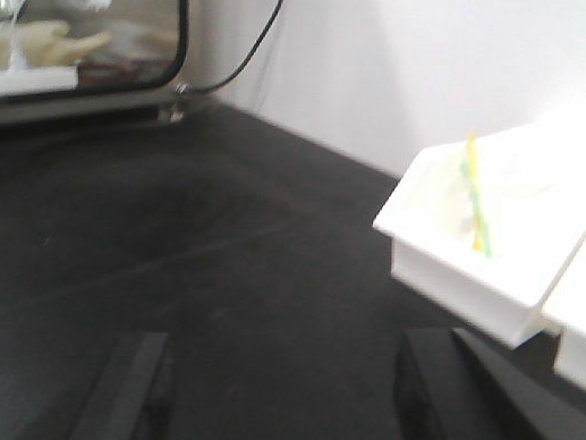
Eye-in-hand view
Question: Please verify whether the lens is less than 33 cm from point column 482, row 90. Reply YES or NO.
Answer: NO

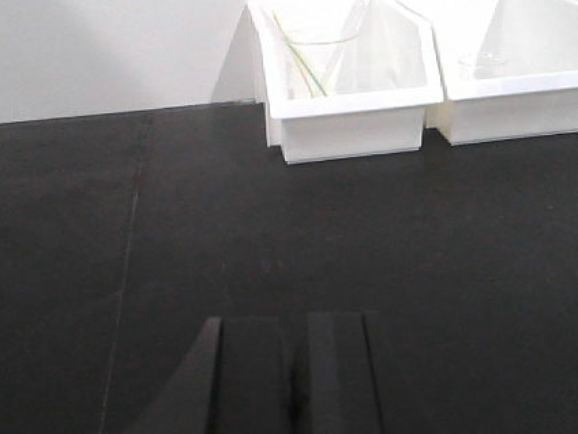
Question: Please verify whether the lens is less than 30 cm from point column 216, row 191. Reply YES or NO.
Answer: NO

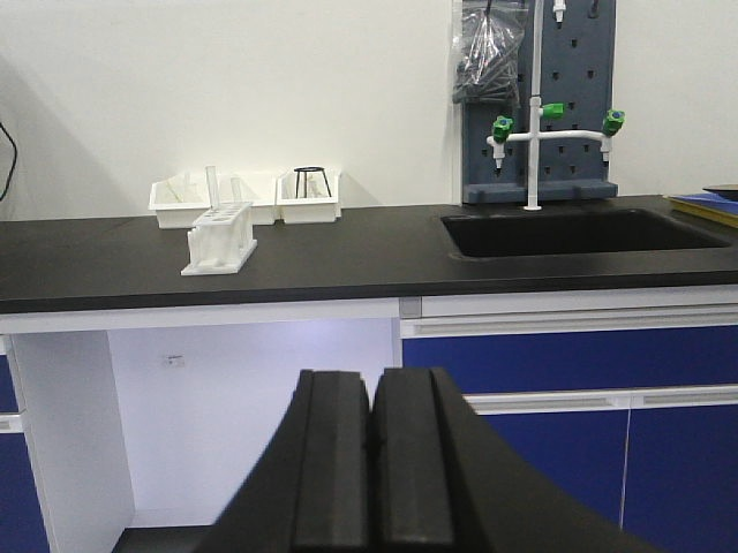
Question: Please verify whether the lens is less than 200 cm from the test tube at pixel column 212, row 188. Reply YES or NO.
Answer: YES

